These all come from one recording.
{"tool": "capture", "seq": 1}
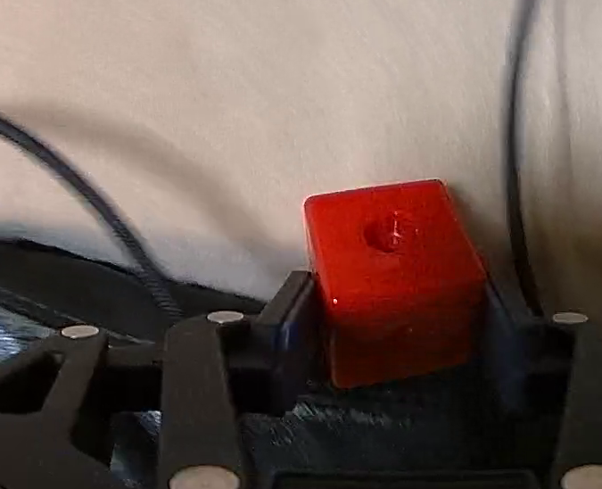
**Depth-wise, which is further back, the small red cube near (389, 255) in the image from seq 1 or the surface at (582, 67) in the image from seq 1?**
The surface at (582, 67) in the image from seq 1

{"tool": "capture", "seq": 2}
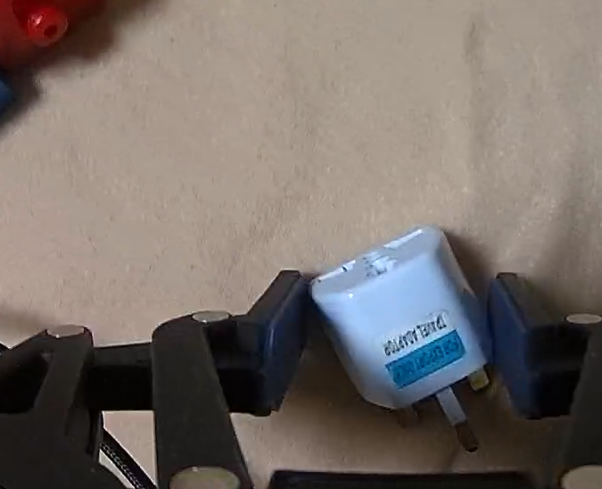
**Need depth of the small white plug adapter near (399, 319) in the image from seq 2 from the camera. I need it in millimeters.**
135 mm

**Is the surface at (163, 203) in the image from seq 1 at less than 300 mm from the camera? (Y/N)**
Y

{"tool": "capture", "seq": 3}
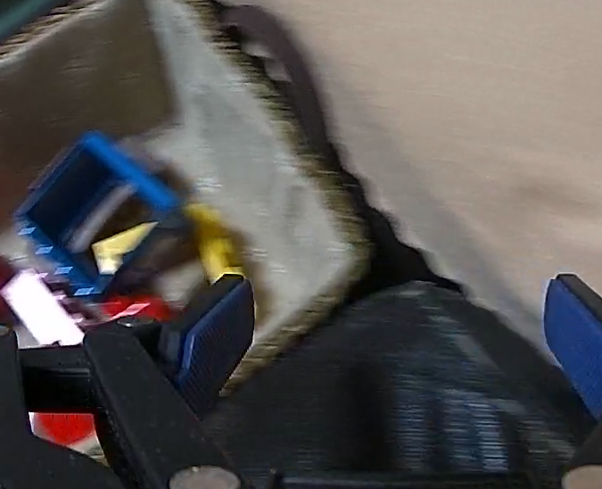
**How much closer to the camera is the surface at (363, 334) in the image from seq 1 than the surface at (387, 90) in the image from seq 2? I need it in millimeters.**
47 mm

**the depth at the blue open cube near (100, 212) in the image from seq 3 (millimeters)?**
324 mm

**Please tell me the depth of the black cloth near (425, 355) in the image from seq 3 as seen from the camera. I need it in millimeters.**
195 mm

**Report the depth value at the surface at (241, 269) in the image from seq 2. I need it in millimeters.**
170 mm

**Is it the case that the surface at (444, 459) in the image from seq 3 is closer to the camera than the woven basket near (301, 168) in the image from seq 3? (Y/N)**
Y

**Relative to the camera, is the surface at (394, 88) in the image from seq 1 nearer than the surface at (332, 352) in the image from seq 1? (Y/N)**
N

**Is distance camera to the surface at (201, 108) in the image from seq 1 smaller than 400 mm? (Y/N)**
Y

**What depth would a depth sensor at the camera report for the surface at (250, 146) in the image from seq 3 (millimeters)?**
286 mm

